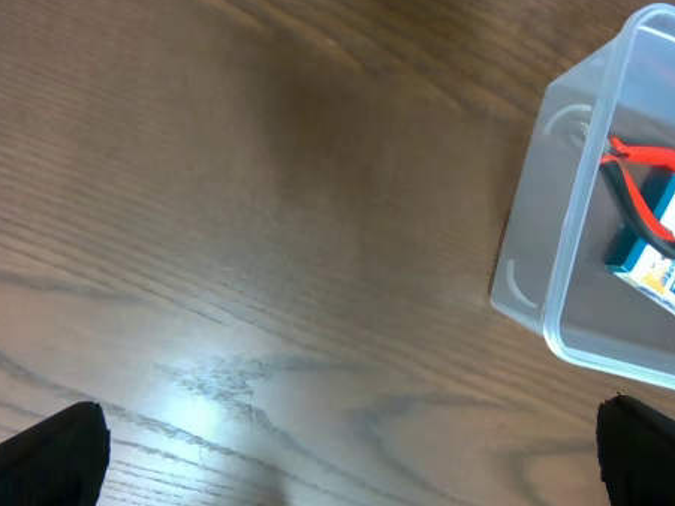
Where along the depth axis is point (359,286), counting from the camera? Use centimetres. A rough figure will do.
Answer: Point (359,286) sits about 31 cm away.
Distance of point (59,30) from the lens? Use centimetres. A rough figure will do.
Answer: It's about 29 cm away.
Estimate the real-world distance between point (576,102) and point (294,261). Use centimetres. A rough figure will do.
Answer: Around 19 cm, point to point.
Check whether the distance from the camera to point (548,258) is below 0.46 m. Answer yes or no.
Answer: yes
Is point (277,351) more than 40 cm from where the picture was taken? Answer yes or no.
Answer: no
